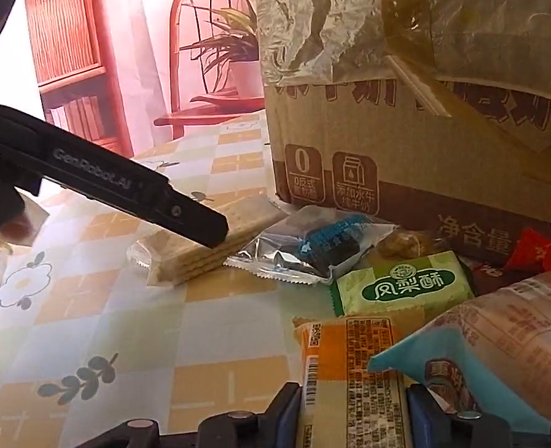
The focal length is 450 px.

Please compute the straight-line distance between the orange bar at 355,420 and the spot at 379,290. About 10.9 cm, straight-line.
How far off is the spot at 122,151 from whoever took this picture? The depth is 100.4 cm.
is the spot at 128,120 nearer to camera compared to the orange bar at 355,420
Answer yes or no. no
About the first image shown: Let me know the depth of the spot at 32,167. Roughly 16.7 cm.
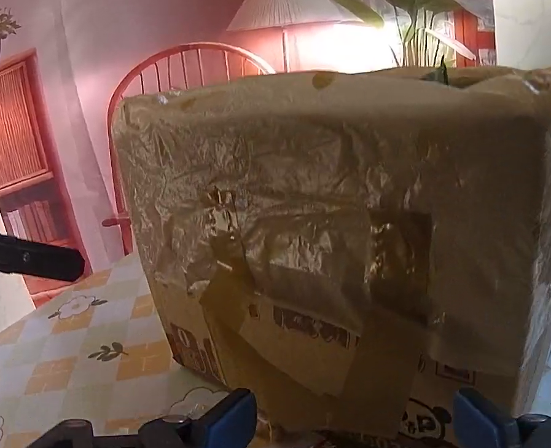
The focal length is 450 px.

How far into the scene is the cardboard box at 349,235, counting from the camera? Looks like 20.6 cm.
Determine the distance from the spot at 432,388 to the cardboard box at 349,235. Around 8.6 cm.
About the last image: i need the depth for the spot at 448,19 92.1 cm from the camera.
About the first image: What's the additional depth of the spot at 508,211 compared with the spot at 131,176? Close to 3.4 cm.
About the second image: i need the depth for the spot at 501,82 Roughly 14.6 cm from the viewpoint.
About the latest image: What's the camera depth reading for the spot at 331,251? Depth: 21.6 cm.
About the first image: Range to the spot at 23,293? 30.5 cm.
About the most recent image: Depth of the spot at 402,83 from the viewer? Somewhere near 16.4 cm.
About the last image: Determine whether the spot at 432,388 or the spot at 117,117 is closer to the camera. The spot at 432,388 is the nearer one.
